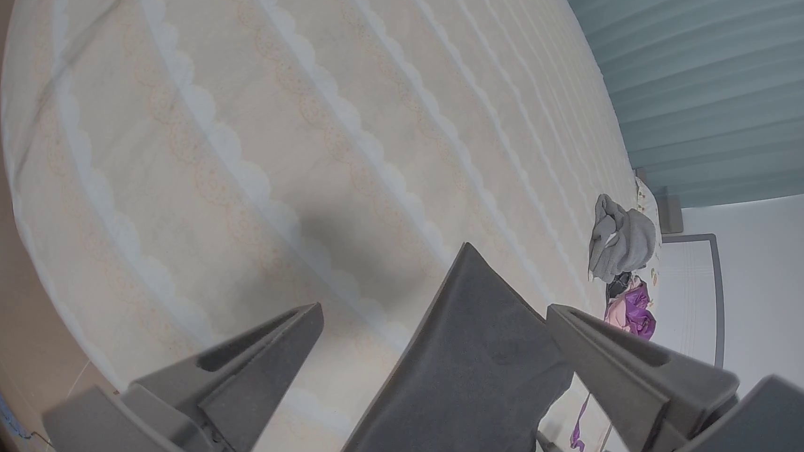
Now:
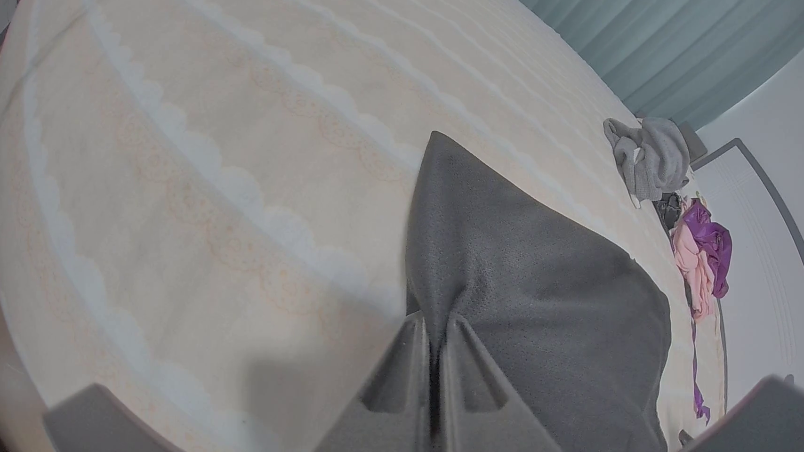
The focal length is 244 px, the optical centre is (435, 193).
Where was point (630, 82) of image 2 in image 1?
[645, 139]
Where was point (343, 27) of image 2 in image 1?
[426, 107]
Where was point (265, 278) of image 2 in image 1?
[358, 344]
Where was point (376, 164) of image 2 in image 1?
[427, 267]
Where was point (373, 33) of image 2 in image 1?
[449, 115]
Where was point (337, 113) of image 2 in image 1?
[410, 223]
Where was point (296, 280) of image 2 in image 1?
[374, 344]
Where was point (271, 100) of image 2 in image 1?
[366, 208]
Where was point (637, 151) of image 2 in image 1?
[612, 236]
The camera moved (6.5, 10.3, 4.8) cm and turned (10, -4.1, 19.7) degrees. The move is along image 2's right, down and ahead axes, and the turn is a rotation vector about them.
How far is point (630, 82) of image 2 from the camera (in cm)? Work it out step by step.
Same point in image 1: (645, 139)
Lens distortion: too large to triangulate
Depth ~ 114.5 cm
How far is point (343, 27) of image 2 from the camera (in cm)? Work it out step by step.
Same point in image 1: (426, 107)
Lens distortion: too large to triangulate
Depth ~ 17.2 cm
